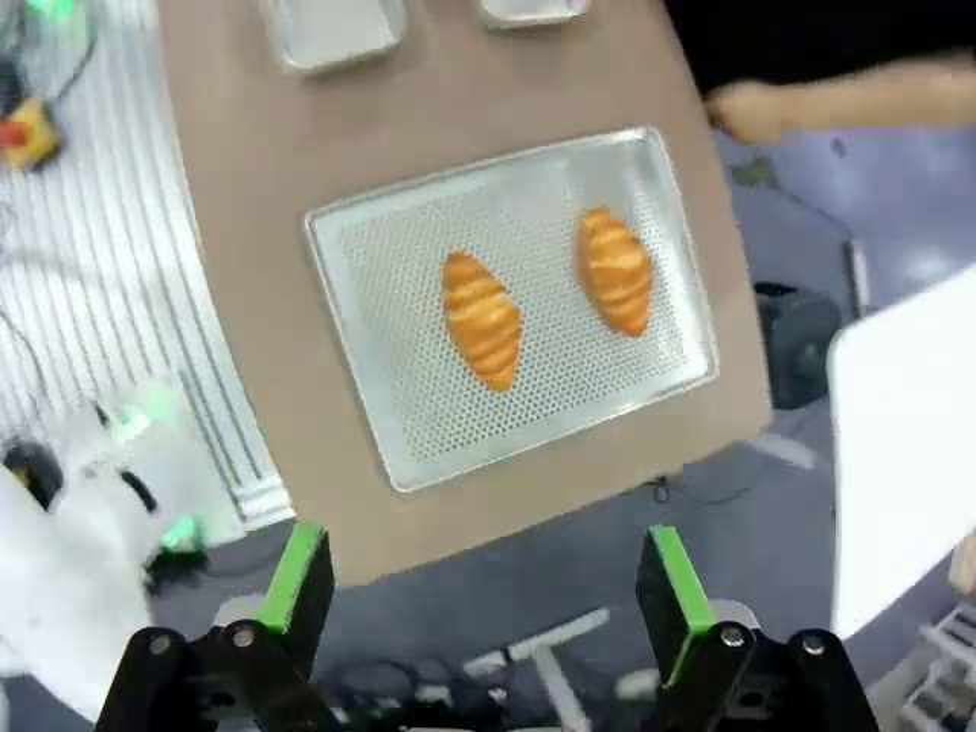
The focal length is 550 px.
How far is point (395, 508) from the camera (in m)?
0.583
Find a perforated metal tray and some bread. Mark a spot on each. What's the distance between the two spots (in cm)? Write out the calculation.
Perforated metal tray: at (510, 209), depth ≈ 56.1 cm
Bread: at (482, 316), depth ≈ 52.3 cm
Offset across the image ≈ 12.1 cm
Depth offset = 56.1 - 52.3 = 3.8 cm
Straight-line distance = √(offset across the image² + depth offset²) = √(12.1² + 3.8²) = 12.7 cm
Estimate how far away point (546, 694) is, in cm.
174.4
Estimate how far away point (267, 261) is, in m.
0.518
